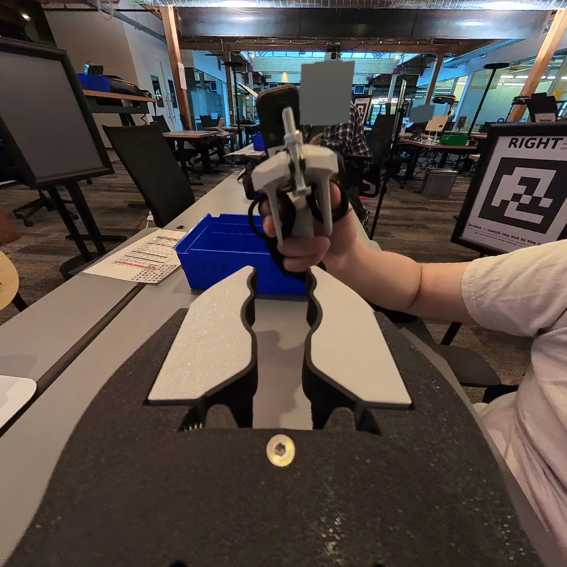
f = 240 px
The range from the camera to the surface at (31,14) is 15.9 feet.
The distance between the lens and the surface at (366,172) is 7.1 feet.
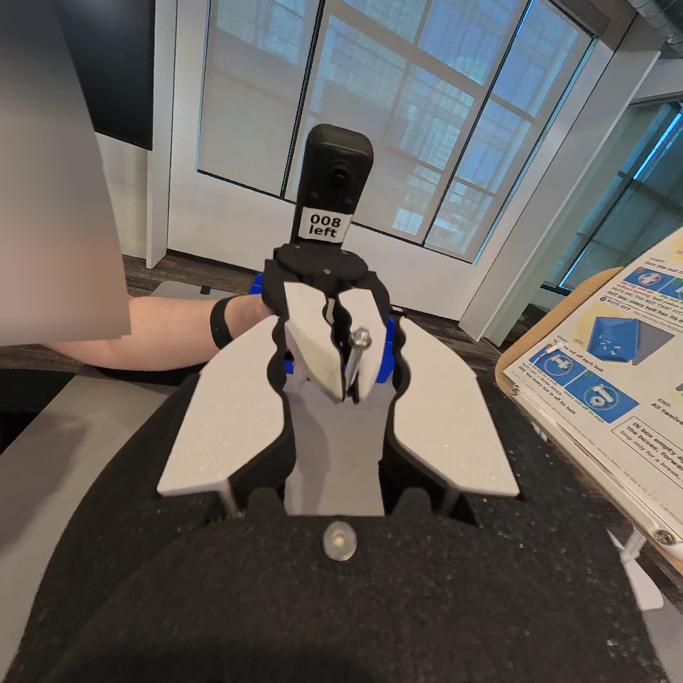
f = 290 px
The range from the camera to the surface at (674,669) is 1.0 feet.
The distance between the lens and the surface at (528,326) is 11.8 feet.
